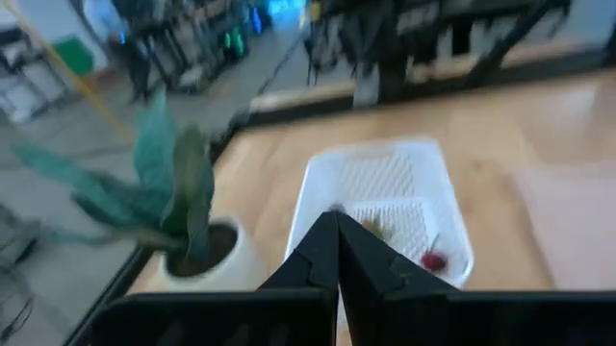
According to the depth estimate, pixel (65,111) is 518.6 cm from the camera.
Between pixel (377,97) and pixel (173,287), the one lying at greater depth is pixel (377,97).
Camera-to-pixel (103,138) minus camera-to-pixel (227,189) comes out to 314.9 cm.
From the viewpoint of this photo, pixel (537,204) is 33.7 cm away.
